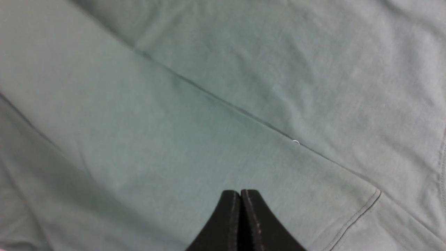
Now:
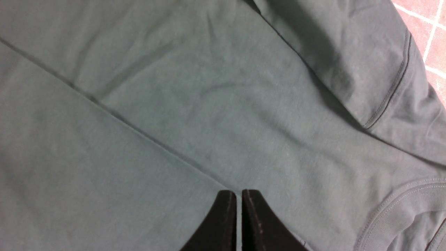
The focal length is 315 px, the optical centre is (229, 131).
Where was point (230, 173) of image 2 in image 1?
[323, 33]
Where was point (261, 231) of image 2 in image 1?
on the gripper
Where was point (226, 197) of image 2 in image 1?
on the gripper
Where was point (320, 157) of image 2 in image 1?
[416, 28]
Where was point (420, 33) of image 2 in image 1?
out of view
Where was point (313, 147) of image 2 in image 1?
[410, 17]
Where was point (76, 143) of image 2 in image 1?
out of view
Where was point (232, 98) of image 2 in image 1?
out of view
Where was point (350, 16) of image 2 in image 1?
out of view
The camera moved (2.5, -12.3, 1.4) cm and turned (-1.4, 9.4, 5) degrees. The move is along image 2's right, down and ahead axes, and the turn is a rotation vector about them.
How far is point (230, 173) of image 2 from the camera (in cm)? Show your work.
Match in image 1: (323, 33)
Lens distortion: small
Without the rotation = (323, 33) rotated by (1.4, -9.4, -5) degrees = (261, 22)
Shift in y = 22 - 173 = -151 px
Pixels from centre = 22 - 131 = -109 px
Depth = (focal length * move down - pixels from centre * move ahead) / shift = (315 * (-12.3) - (-109) * 1.4) / (-151) = (-3874.5 - (-152.6)) / (-151) = -3721.9 / (-151) = 24.6 cm
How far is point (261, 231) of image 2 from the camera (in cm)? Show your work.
Match in image 1: it moves with the camera, so can't triangulate
Depth by eye ≈ 8.4 cm
